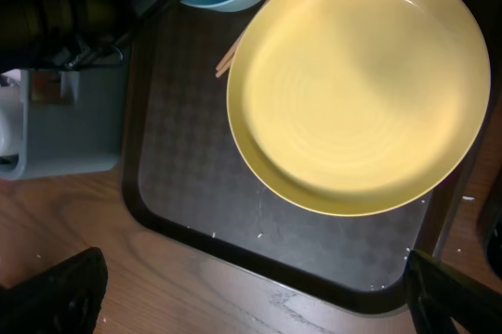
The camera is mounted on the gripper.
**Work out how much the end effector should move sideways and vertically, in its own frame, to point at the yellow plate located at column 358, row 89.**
84 mm to the right / 27 mm up.

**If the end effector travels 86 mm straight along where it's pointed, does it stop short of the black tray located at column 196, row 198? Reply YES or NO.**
YES.

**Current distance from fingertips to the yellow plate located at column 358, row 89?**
191 mm.

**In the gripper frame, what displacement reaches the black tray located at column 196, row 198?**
56 mm to the left / 84 mm down / 190 mm forward.

